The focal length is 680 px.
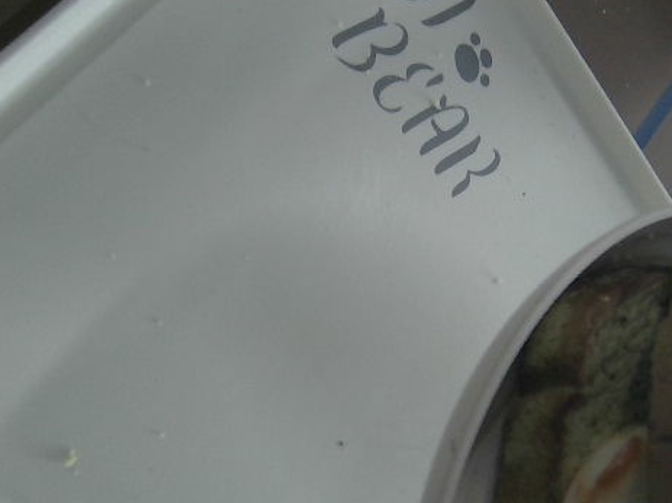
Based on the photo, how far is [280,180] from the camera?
232 mm

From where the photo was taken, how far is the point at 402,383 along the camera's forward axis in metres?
0.255

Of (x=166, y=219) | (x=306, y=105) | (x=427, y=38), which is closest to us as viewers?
(x=166, y=219)

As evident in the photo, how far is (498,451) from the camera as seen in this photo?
6.47 inches

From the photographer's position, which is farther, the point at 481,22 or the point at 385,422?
the point at 481,22

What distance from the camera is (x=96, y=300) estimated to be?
0.203 metres

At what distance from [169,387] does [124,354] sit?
1.8 cm

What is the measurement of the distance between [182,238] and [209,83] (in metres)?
0.051

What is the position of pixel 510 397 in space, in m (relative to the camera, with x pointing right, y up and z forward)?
(0.044, -0.037, 0.169)

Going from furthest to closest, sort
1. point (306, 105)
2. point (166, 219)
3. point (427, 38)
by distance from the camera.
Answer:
point (427, 38) → point (306, 105) → point (166, 219)

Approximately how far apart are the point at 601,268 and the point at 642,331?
34 mm

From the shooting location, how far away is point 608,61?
1.028 ft

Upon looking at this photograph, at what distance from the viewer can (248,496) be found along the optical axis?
226 millimetres

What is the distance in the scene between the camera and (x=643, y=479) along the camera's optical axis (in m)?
0.134

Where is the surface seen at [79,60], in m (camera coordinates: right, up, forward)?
(-0.075, 0.056, 0.201)

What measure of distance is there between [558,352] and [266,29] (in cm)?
14.2

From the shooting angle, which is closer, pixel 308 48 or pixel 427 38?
pixel 308 48

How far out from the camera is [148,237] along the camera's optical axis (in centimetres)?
21.1

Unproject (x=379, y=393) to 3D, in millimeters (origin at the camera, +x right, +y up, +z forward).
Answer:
(16, -53, 250)

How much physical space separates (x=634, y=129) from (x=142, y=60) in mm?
232

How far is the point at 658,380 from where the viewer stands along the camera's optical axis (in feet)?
0.460

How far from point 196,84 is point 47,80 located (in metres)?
0.044
